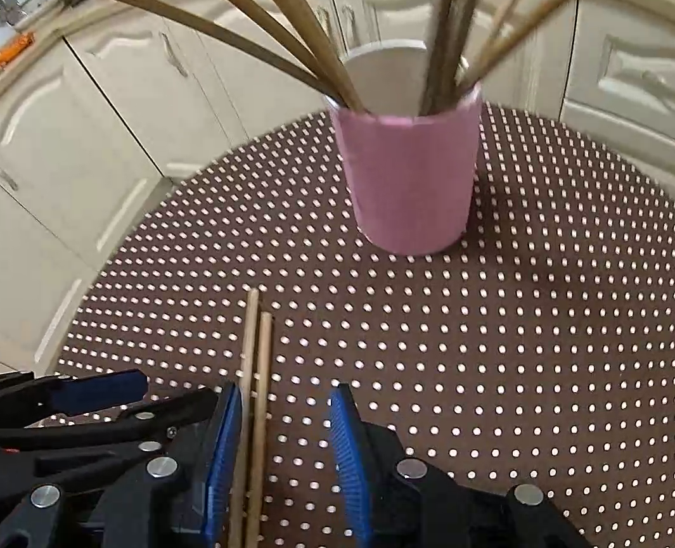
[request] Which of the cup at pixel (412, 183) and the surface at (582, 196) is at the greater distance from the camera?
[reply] The surface at (582, 196)
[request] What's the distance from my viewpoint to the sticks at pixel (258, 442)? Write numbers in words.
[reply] Twenty centimetres
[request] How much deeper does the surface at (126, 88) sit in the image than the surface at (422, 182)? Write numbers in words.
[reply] Seventy-one centimetres
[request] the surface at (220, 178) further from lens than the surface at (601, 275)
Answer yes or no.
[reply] Yes
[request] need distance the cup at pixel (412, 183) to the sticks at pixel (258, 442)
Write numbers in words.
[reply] Sixteen centimetres
